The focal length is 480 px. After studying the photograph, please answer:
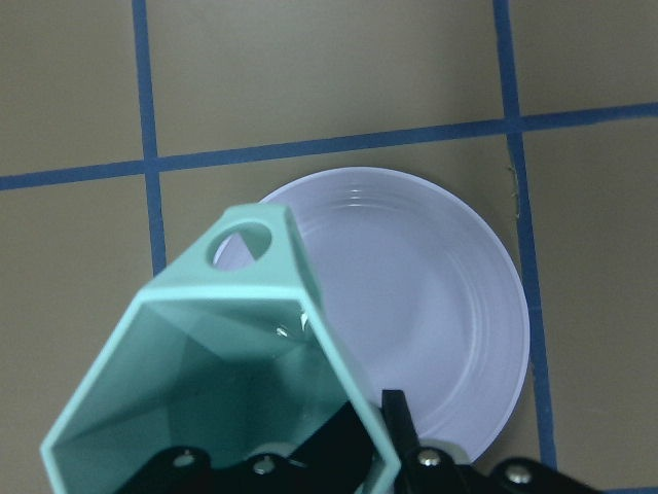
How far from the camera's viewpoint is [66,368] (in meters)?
0.326

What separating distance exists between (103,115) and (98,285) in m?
0.116

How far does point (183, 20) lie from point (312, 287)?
221mm

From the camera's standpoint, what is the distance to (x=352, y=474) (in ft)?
0.357

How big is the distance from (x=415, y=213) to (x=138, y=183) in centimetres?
18.6

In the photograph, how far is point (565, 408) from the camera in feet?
0.983

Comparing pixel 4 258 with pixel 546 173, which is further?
pixel 4 258

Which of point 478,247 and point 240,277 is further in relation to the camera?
point 478,247

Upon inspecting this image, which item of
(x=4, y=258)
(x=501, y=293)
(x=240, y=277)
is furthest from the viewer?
(x=4, y=258)

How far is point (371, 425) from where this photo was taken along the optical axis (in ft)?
0.423

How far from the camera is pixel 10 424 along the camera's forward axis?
329 mm

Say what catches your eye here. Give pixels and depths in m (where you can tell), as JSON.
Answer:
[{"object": "cup", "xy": [210, 354], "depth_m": 0.188}, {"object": "angular loop handle", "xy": [245, 242]}]

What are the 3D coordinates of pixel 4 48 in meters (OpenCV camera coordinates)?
(-0.228, -0.140, 0.330)

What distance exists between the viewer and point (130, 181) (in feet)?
1.059

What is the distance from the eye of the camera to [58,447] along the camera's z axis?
0.411ft

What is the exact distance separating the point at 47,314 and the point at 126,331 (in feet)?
0.742

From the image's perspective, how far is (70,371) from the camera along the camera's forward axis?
326 millimetres

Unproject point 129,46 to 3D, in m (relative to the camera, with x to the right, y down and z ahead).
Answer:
(-0.138, -0.137, 0.323)
